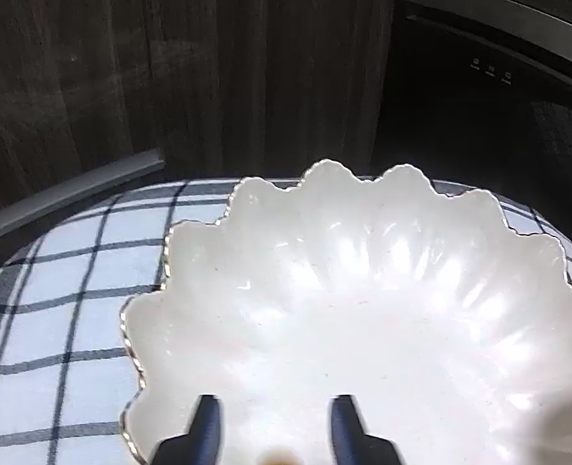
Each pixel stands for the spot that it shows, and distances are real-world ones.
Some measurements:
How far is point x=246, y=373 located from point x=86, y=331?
11.8 centimeters
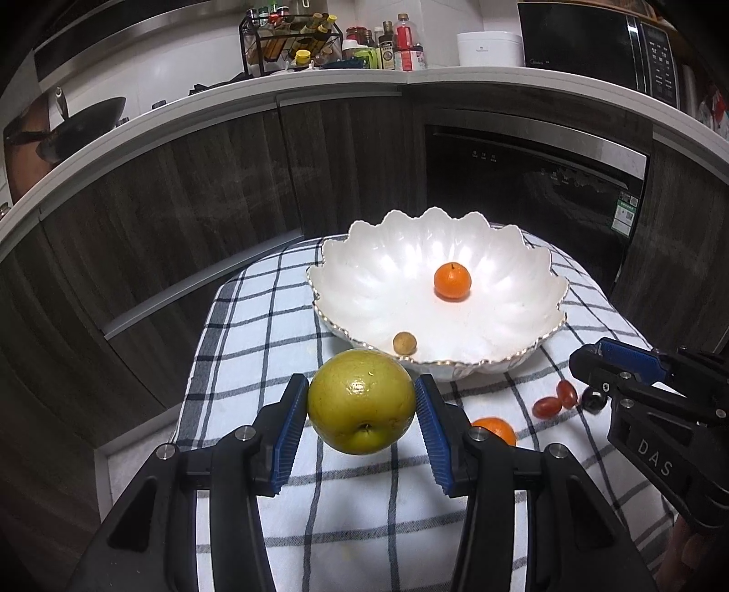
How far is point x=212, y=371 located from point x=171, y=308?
40.8 centimeters
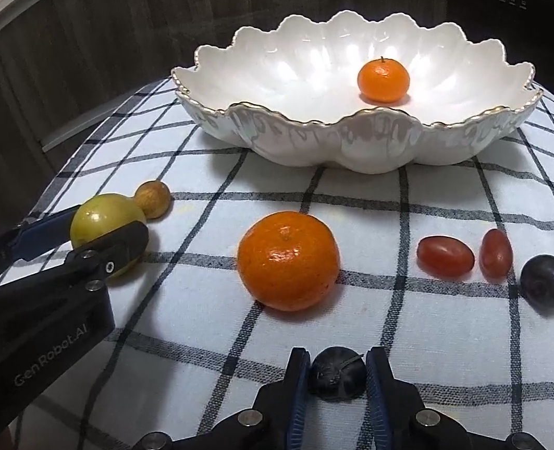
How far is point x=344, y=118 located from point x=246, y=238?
6.8 centimeters
